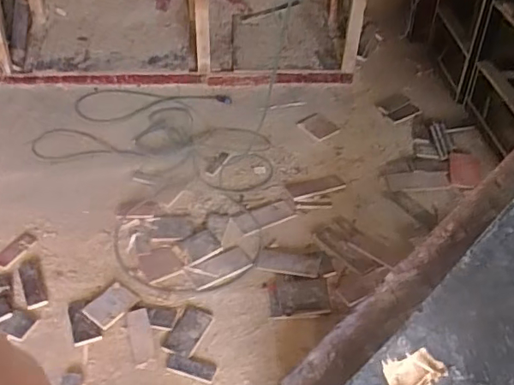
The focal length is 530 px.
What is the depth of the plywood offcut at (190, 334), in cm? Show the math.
Opposite edges: (201, 308), (173, 353)
Actual size ~ 17.5 cm
Size in pixels = sqrt((201 - 173)**2 + (353 - 308)**2) = 53 px
Depth = focal length * actual size / size in pixels = 530 * 17.5 / 53 = 175.0 cm
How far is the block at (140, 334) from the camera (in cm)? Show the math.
Opposite edges: (134, 310), (145, 364)
Actual size ~ 18.3 cm
Size in pixels = sqrt((145 - 134)**2 + (364 - 310)**2) = 55 px
Depth = focal length * actual size / size in pixels = 530 * 18.3 / 55 = 176.3 cm
